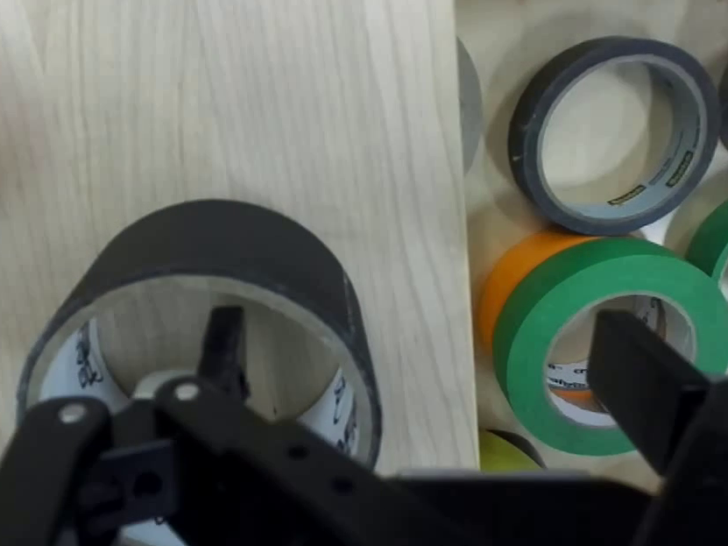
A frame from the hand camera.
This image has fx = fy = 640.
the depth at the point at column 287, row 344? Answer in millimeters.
Roughly 200 mm.
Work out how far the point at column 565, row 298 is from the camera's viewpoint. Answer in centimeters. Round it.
The depth is 32 cm.
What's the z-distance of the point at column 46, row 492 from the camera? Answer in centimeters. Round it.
The depth is 9 cm.
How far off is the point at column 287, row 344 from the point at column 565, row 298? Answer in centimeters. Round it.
17 cm
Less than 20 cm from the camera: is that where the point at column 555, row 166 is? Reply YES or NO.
NO
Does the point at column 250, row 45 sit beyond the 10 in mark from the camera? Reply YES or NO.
NO
